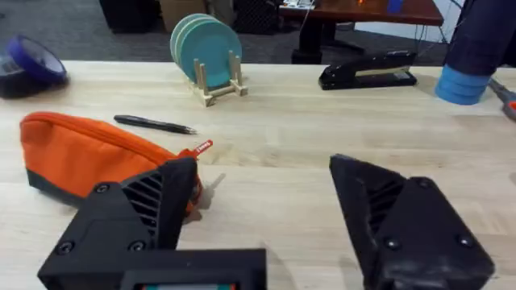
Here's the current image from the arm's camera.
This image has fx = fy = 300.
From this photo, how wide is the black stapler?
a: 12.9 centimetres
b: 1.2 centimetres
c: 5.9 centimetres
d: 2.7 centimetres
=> c
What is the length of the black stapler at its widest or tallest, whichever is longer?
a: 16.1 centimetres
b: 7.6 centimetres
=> a
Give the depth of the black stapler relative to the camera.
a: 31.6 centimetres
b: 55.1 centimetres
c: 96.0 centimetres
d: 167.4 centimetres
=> b
